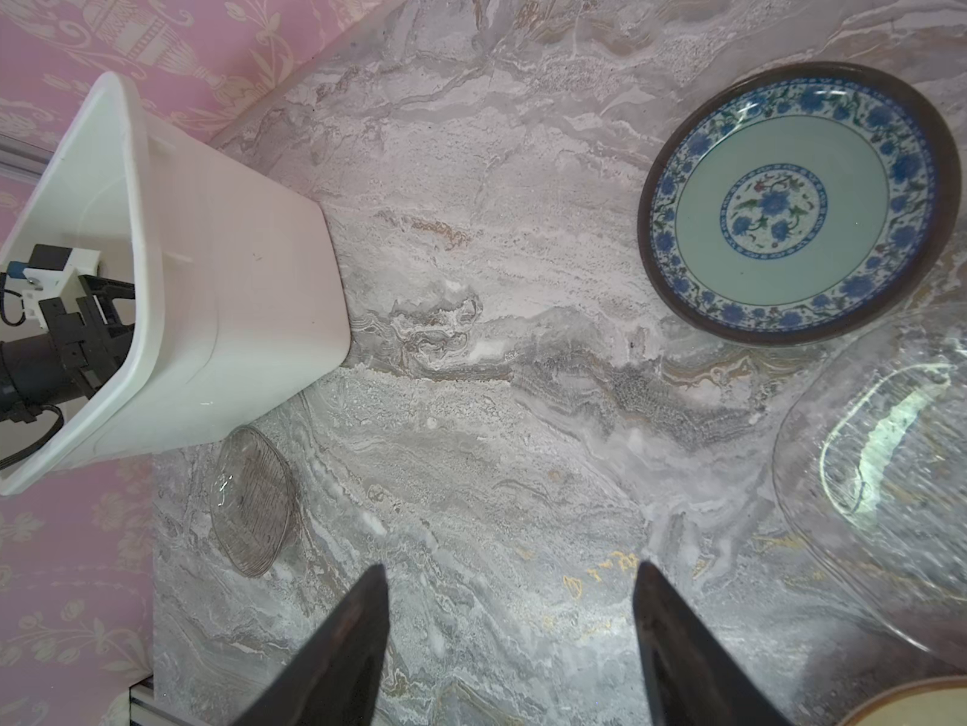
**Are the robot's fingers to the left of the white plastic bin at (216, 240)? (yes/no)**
no

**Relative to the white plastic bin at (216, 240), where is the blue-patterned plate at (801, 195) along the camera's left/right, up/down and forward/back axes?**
15.7 inches to the right, 0.2 inches up and 3.0 inches back

